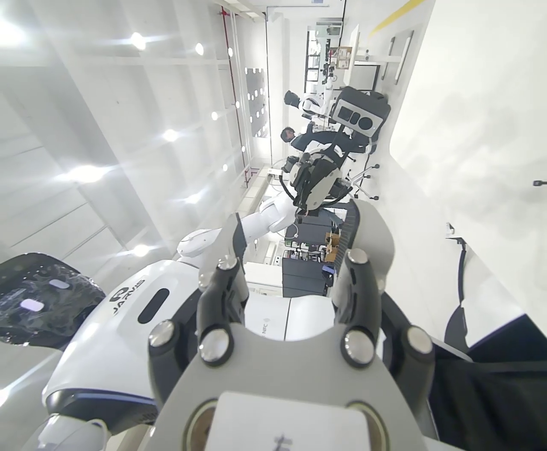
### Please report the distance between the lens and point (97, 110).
Maybe 3.322 meters.

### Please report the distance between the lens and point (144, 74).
Maybe 3.858 meters.

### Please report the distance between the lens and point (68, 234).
Maybe 3.308 meters.

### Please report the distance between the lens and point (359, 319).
Maybe 0.066 meters.

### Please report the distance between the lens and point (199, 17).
Maybe 4.688 meters.

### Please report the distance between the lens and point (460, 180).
Maybe 0.308 meters.

